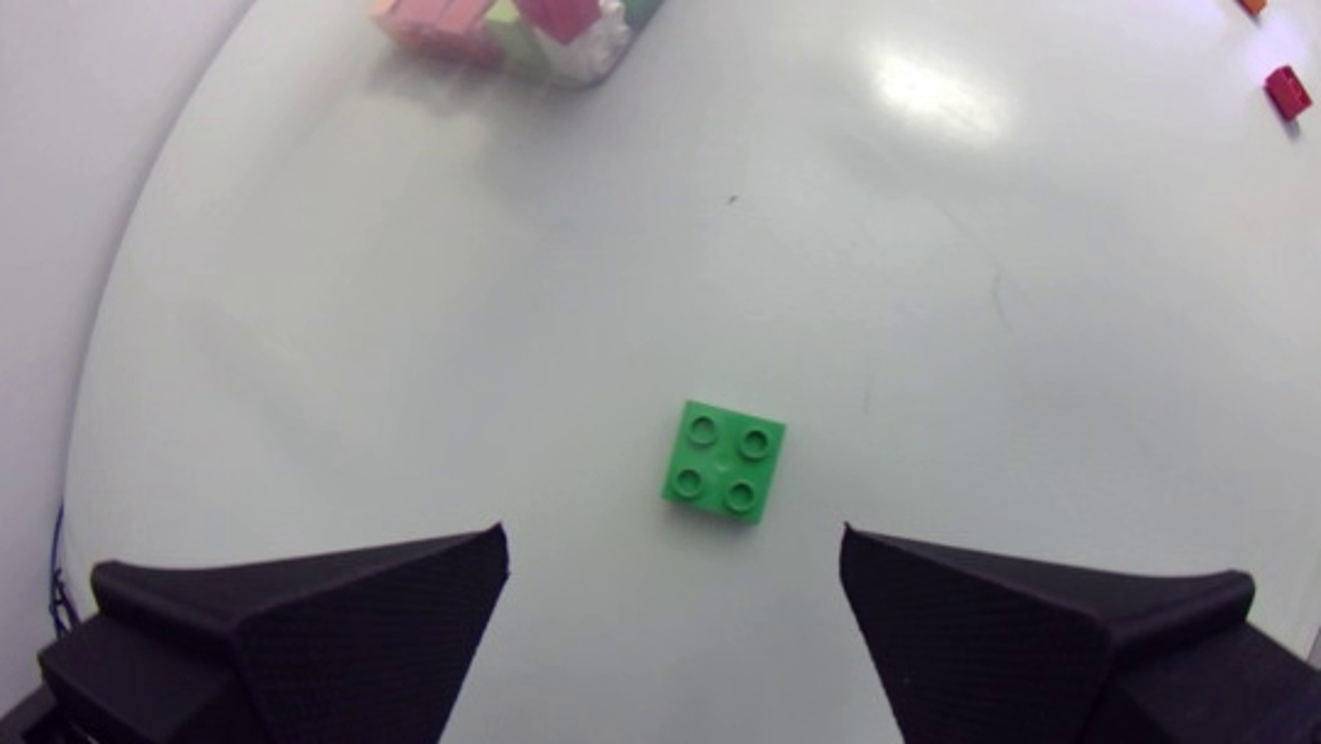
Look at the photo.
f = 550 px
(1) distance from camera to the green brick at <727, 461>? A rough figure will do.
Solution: 17cm
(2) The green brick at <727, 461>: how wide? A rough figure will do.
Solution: 3cm
